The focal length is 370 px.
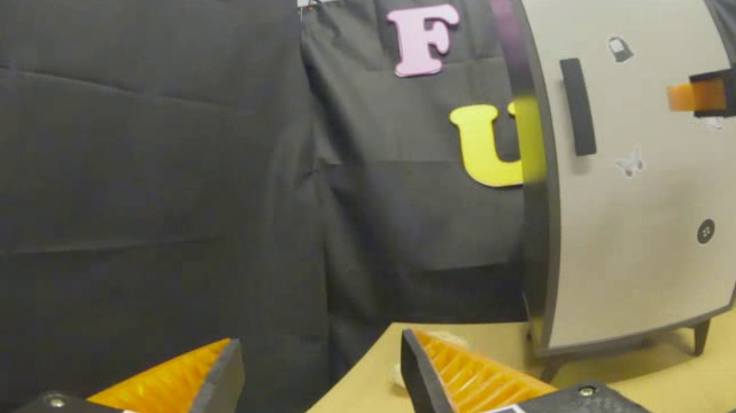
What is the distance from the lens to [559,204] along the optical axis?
0.504m

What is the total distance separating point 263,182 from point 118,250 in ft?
1.660

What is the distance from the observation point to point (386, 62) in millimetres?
1304

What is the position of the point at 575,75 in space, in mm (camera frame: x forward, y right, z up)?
(439, 310, 195)

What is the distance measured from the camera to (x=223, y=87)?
92.8cm

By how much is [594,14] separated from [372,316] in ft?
3.767

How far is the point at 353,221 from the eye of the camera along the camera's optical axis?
1228 mm

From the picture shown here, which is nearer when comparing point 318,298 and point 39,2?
point 39,2

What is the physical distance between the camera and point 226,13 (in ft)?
3.097

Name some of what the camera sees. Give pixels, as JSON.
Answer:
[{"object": "cabinet", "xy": [637, 131]}]

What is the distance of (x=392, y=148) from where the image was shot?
124.9 centimetres

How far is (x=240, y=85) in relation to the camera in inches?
39.13

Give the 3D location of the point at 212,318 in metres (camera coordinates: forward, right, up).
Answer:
(0.838, -0.375, -0.339)

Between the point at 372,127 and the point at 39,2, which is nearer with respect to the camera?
the point at 39,2

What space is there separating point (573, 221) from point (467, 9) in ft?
3.948

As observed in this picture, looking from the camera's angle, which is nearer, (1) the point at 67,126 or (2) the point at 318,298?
(1) the point at 67,126

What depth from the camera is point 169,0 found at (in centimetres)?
73.9

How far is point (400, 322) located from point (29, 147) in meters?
1.181
